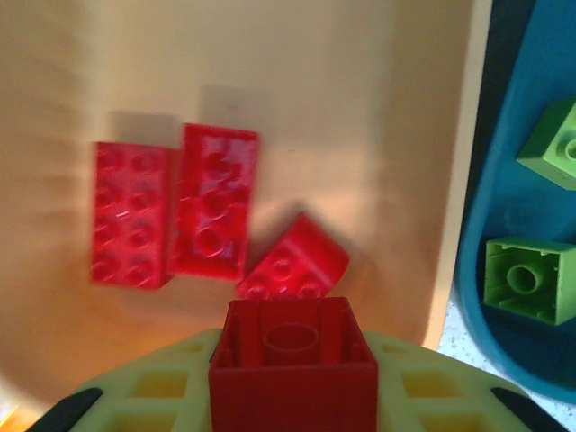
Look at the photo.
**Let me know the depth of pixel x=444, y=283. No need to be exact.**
Looks like 11 centimetres.

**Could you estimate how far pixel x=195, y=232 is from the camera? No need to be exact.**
The depth is 15 centimetres.

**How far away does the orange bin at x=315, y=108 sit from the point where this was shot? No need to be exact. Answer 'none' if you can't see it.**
The orange bin at x=315, y=108 sits about 17 centimetres away.

